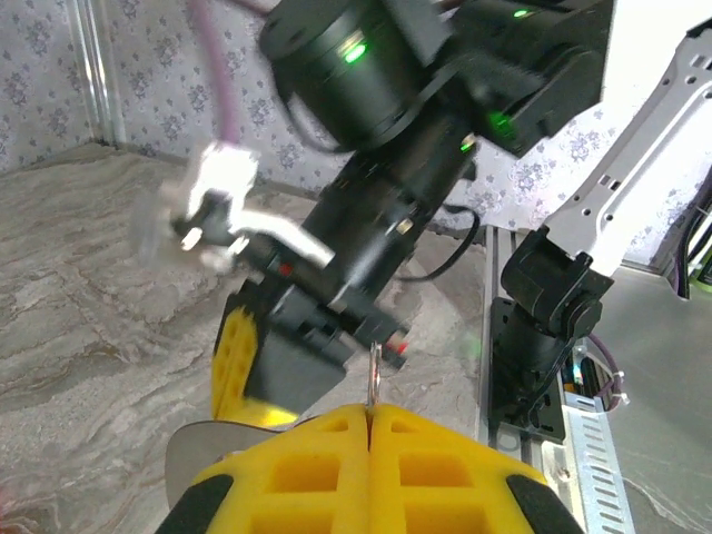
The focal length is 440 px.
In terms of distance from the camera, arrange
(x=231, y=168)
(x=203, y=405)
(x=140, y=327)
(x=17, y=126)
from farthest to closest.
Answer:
1. (x=17, y=126)
2. (x=140, y=327)
3. (x=203, y=405)
4. (x=231, y=168)

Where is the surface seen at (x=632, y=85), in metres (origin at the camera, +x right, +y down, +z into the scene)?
(0.370, -0.249, 0.589)

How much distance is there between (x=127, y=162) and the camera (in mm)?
726

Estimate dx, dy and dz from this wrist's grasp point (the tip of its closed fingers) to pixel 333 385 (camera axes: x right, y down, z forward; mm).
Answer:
(-16, 28, 141)

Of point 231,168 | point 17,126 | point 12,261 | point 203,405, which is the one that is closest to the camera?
point 231,168

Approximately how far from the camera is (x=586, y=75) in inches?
8.26

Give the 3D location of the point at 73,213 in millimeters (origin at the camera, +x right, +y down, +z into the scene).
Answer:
(-388, -74, 583)

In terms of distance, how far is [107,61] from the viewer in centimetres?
76.4

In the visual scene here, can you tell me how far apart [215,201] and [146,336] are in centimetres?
31.7

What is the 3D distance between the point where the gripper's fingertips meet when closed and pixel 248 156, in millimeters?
115

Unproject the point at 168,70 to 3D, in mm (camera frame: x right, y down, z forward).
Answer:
(-335, -343, 753)

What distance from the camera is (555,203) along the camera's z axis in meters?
0.70

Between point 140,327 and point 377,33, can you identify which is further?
point 140,327

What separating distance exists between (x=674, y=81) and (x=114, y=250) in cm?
59.1

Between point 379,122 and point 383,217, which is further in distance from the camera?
point 383,217

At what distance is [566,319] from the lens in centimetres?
38.1

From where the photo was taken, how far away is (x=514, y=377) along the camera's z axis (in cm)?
44.4

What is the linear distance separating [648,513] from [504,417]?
0.13 metres

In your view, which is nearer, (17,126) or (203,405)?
(203,405)

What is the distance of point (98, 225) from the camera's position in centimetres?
56.7

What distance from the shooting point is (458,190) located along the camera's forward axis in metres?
0.73

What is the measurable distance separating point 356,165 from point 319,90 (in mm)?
58

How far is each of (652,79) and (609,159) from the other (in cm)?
32.0

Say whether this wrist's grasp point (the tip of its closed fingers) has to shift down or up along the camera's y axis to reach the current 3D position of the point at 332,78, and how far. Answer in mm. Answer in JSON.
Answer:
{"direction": "up", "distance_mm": 111}

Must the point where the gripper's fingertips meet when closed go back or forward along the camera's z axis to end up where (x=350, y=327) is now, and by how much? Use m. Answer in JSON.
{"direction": "forward", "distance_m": 0.111}

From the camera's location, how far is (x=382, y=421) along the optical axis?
0.08m

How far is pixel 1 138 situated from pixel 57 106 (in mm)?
114
